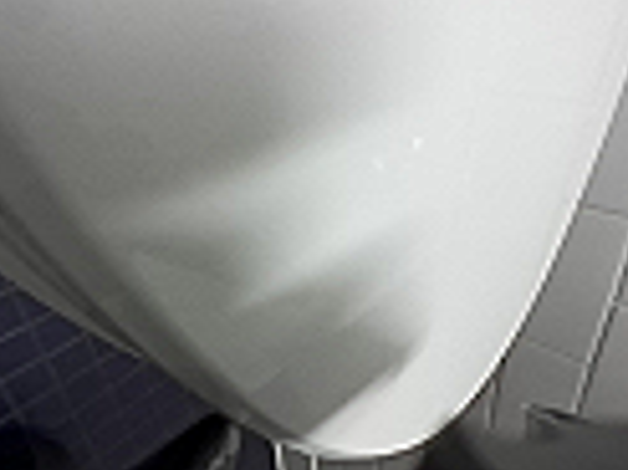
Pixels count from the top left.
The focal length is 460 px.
camera-to-surface at <17, 416> distance (inches) = 21
how much farther the surface at <119, 452> is than the surface at <620, 257> (inches) = 11
more distant of the surface at <28, 447> / the surface at <620, 380> = surface at <28, 447>
the surface at <559, 365> camera depth (inches) = 18
the surface at <543, 380> observed depth (inches) = 19
